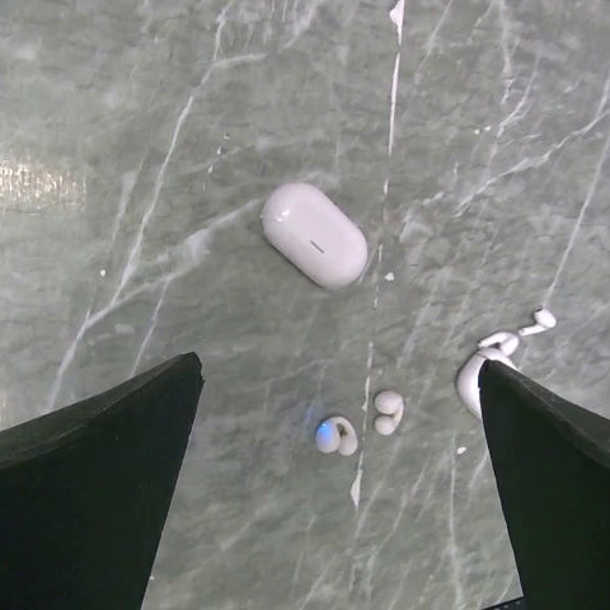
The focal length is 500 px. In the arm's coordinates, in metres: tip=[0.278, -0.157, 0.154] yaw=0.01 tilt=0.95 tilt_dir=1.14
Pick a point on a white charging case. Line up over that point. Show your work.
White charging case: pixel (306, 228)
Spot straight below the gripper: (216, 327)
Gap right in the image ~ 0.041 m
Gap up in the image ~ 0.054 m
Image right, in the arm's axes = (cos(yaw), sin(yaw)) = (cos(0.01), sin(0.01)) = (1.000, 0.010)
Image up, in the arm's axes = (-sin(yaw), cos(yaw)) = (-0.010, 1.000)
Move = gap right * image right + gap up * image up = 0.041 * (1.000, 0.010) + 0.054 * (-0.010, 1.000) = (0.040, 0.054) m
Target = tip + move = (0.278, -0.157) + (0.040, 0.054) = (0.318, -0.103) m
Length of the move = sqrt(0.040**2 + 0.054**2) = 0.067 m
Lined up before moving (within 0.02 m)? 0.067 >= 0.02, so no
